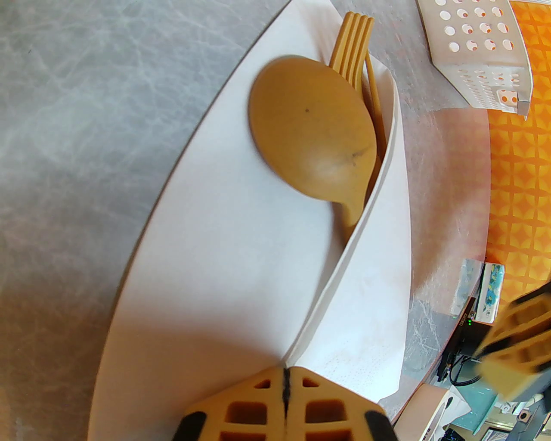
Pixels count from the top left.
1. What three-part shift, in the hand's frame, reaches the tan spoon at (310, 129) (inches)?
right by 1, up by 3 and forward by 0
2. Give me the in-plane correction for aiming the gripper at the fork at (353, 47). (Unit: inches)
right by 1 and up by 4
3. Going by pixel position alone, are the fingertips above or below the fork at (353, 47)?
below
